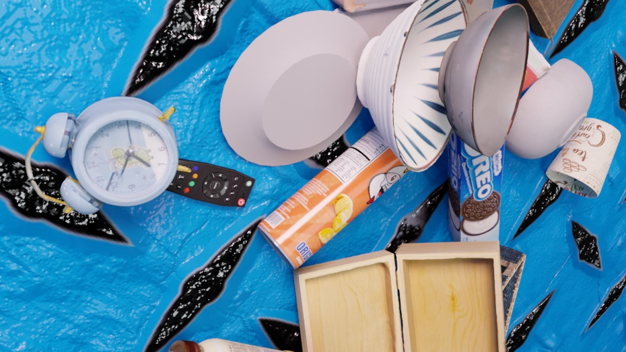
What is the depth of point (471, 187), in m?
0.734
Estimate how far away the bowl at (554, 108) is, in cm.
78.6
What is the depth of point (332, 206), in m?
0.645
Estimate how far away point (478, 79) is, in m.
0.575
